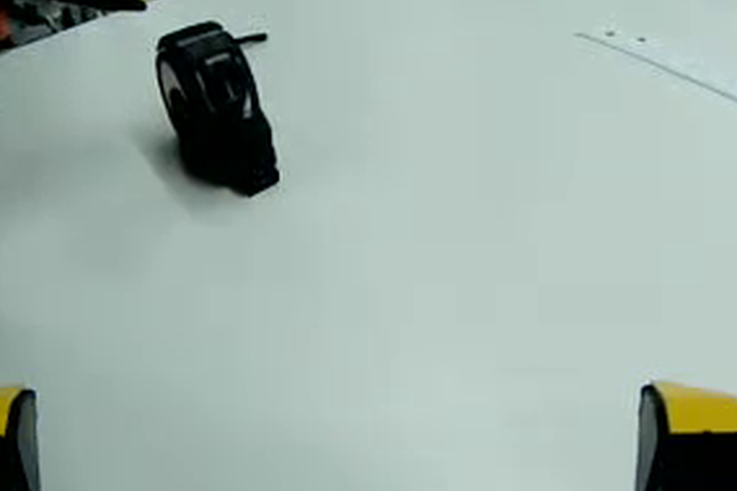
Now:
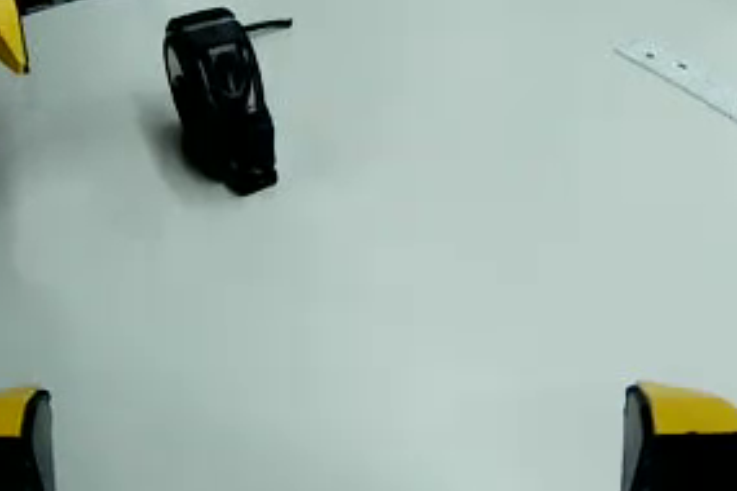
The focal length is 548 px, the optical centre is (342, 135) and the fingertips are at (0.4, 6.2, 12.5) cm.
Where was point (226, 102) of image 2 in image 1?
[224, 108]
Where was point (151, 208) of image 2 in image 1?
[154, 217]
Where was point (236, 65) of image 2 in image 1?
[232, 73]
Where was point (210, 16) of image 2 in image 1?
[201, 30]
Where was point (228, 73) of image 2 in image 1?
[225, 80]
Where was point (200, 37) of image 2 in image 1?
[195, 49]
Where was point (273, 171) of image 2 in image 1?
[275, 170]
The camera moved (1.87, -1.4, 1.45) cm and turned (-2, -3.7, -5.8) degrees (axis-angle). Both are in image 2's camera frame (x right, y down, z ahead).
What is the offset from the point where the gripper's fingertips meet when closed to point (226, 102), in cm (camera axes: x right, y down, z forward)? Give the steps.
Match in image 1: (224, 108)
Lens distortion: small
With the camera's turn undone = (224, 108) rotated by (2, 3.7, 5.8) degrees = (264, 79)
Disparity in x = 264 - 226 = 38 px
Pixels from centre = 264 - 342 = -78 px
Depth = (focal length * move right - pixels from centre * move ahead) / disparity = (548 * 1.87 - (-78) * 1.45) / 38 = (1024.76 - (-113.1)) / 38 = 1137.86 / 38 = 29.9 cm
Right of the camera: about -6.4 cm
Down from the camera: about -1.9 cm
Offset = (right, down, depth) - fingertips = (-6.4, -1.9, 29.9) - (0.4, 6.2, 12.5) = (-6.8, -8.1, 17.4) cm
Would closing now pinch that exact spot? no
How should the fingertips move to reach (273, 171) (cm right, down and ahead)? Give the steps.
Match in image 1: (275, 170)
Lens distortion: small
With the camera's turn undone = (275, 170) rotated by (2, 3.7, 5.8) degrees = (308, 146)
Disparity in x = 308 - 273 = 35 px
Pixels from centre = 308 - 342 = -34 px
Depth = (focal length * move right - pixels from centre * move ahead) / disparity = (548 * 1.87 - (-34) * 1.45) / 35 = (1024.76 - (-49.3)) / 35 = 1074.06 / 35 = 30.7 cm
Right of the camera = (x - centre x) * depth / focal length = (273 - 342) * 30.7 / 548 = -3.9 cm
Down from the camera = (y - centre y) * depth / focal length = (171 - 135) * 30.7 / 548 = 2.0 cm
Offset = (right, down, depth) - fingertips = (-3.9, 2.0, 30.7) - (0.4, 6.2, 12.5) = (-4.3, -4.2, 18.2) cm
Would closing now pinch that exact spot? no
